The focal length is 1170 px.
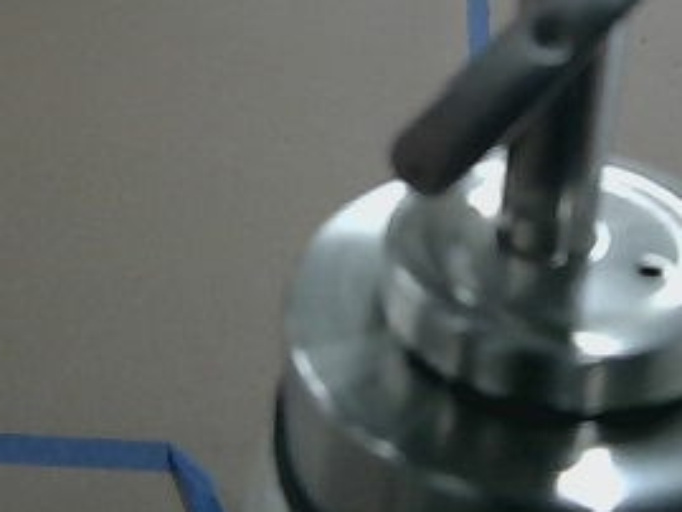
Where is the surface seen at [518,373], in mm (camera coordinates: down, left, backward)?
(10, -14, -95)

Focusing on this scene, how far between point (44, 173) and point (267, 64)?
11.3 cm

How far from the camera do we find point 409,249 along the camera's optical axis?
0.104 metres

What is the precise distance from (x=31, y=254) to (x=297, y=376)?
29.5cm

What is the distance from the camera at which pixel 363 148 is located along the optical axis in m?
0.438

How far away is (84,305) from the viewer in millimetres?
363

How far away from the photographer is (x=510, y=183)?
102 mm

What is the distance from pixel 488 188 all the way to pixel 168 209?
0.305 meters

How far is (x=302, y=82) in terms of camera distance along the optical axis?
0.478 meters

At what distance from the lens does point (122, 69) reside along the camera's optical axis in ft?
1.577

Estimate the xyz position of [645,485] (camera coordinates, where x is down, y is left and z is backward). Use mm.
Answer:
(18, -24, -93)

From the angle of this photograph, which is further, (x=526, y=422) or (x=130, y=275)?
(x=130, y=275)

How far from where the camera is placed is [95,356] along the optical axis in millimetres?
346

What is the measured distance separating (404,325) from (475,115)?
1.9 cm

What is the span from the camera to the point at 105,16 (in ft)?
1.697

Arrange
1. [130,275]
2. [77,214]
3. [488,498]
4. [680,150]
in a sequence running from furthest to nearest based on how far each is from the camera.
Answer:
1. [680,150]
2. [77,214]
3. [130,275]
4. [488,498]

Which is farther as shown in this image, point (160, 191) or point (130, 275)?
point (160, 191)

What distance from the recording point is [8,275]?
0.375 metres

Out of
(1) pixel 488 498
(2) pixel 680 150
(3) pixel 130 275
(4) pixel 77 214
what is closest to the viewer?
(1) pixel 488 498

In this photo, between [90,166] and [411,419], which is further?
[90,166]

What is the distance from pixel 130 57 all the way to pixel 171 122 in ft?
0.186

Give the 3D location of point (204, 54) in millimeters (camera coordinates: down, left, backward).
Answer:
(-84, 57, -493)
